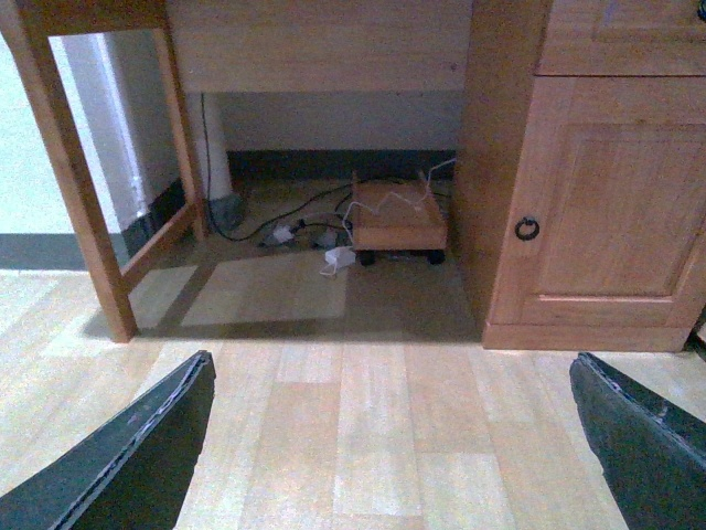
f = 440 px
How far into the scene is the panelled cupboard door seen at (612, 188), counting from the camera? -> 0.730 metres
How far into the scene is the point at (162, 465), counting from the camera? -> 0.078 metres
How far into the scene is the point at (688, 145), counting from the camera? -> 0.688 metres
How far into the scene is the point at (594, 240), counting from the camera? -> 0.779 metres
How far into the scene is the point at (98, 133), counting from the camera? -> 1.044 metres
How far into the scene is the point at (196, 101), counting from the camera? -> 1.181 metres
